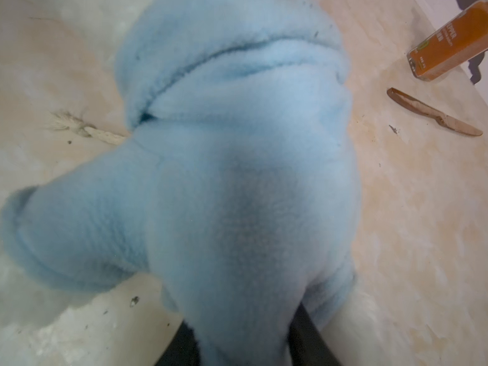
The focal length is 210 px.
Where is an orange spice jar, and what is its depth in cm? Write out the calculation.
Position in the image: (480, 27)
Opposite edges: (458, 14), (481, 52)
Span in pixels = sqrt((481 - 458)^2 + (52 - 14)^2) = 44 px
Actual span ≈ 5.2 cm
Depth = focal length * actual span / span in pixels = 210 * 5.2 / 44 = 24.8 cm
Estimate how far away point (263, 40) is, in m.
0.075
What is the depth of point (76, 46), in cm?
13.9
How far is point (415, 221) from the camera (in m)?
0.222
